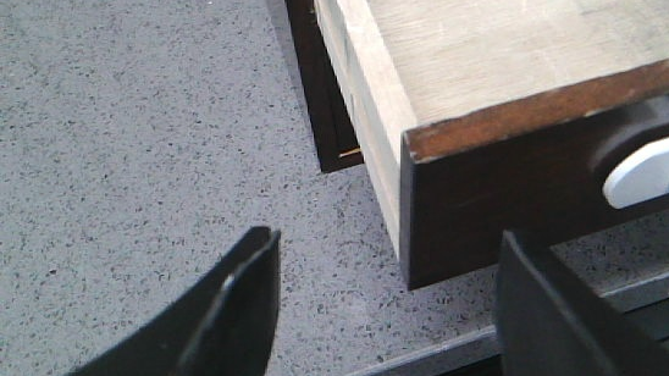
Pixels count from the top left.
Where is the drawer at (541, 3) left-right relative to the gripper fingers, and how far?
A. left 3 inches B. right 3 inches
B. right 3 inches
